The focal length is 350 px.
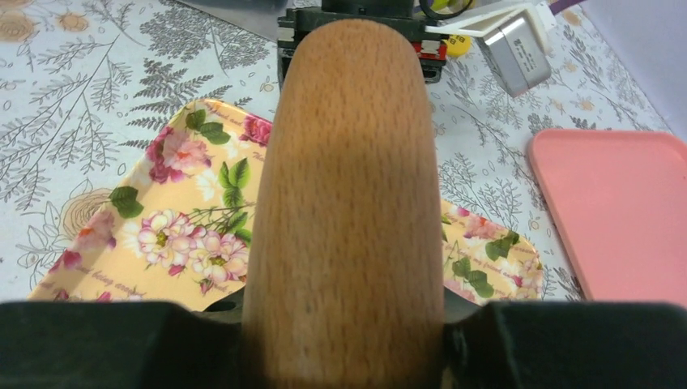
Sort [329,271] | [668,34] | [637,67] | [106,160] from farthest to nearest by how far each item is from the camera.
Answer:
[637,67], [668,34], [106,160], [329,271]

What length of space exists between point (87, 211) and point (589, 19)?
2.055 feet

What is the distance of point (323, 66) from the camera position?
6.9 centimetres

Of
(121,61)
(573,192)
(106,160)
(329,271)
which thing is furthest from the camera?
(573,192)

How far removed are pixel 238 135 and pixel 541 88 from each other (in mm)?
333

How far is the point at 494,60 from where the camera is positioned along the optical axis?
19.6 centimetres

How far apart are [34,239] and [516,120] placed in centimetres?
40.4

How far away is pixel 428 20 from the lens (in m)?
0.196

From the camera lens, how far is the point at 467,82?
364 mm

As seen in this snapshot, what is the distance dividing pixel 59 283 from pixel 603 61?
23.36 inches

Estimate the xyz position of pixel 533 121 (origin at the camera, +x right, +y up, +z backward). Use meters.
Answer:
(0.194, 0.080, -0.362)

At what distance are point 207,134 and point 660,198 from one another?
0.437 m

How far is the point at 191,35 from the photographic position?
0.993ft

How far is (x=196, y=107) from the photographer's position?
256mm

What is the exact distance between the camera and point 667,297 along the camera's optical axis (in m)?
0.301

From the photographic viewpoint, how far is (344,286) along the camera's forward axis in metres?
0.053

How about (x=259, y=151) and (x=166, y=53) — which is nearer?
(x=259, y=151)

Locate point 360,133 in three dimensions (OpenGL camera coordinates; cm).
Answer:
(0.2, 1.1, -6.0)

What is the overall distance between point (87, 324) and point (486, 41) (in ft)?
0.696

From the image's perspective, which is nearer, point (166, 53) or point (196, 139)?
point (196, 139)

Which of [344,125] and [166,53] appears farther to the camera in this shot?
[166,53]

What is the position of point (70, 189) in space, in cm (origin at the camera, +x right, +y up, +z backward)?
(-18.0, 0.6, -22.5)

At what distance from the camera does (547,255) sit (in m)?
0.294
